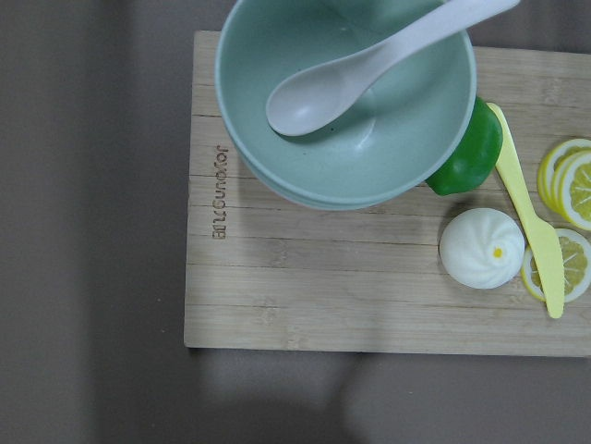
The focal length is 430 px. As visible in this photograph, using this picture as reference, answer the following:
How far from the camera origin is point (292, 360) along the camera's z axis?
0.345 m

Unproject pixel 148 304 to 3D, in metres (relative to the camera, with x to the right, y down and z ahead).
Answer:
(-0.118, 0.067, 0.339)

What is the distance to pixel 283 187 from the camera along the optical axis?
0.216 meters

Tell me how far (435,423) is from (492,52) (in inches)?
11.86

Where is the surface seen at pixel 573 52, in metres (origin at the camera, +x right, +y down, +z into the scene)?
(0.226, -0.137, 0.347)

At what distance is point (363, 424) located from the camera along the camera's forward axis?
1.149ft

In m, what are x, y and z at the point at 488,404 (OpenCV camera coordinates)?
(0.159, 0.153, 0.354)

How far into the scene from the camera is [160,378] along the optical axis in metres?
0.341

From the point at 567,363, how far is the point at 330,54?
1.035 ft

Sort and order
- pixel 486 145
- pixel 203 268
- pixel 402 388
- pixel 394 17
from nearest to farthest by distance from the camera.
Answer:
pixel 394 17, pixel 486 145, pixel 203 268, pixel 402 388

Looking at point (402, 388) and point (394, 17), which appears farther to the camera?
point (402, 388)

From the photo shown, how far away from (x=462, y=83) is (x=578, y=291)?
0.216 metres

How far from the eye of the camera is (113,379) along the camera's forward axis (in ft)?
1.115

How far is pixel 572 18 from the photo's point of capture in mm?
345

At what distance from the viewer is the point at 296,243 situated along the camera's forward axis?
326 millimetres

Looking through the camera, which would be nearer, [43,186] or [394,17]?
[394,17]

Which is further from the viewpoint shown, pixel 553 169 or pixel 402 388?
pixel 402 388

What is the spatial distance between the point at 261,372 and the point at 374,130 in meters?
0.209

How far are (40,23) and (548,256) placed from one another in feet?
1.419

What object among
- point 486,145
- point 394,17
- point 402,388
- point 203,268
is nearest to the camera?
point 394,17

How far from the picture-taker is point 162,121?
0.334m

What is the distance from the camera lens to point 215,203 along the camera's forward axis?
322 millimetres

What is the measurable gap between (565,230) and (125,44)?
1.221ft
